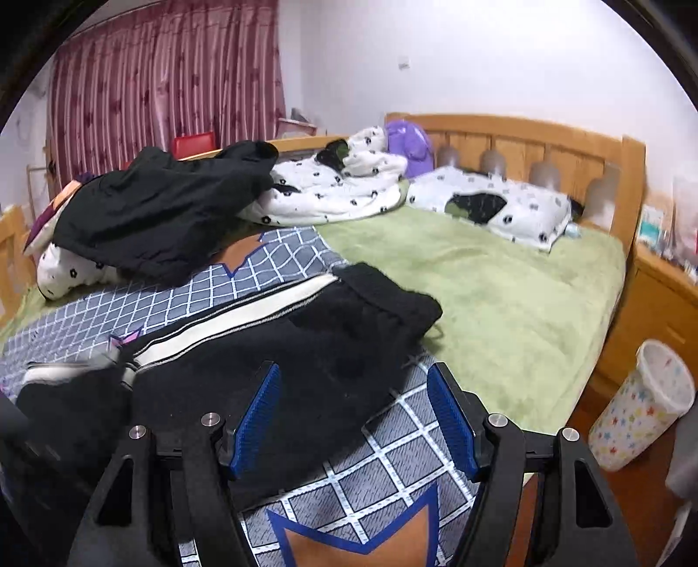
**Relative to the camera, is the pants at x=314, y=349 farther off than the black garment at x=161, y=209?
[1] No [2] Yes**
1

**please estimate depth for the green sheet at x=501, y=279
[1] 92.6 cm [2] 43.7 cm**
2

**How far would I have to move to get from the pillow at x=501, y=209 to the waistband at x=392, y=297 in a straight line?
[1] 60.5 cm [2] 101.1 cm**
1

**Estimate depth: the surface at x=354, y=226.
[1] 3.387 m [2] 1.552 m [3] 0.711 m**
3

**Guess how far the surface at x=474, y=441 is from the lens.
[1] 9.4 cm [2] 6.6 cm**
2

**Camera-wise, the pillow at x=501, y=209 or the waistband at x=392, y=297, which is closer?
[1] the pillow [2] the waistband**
2

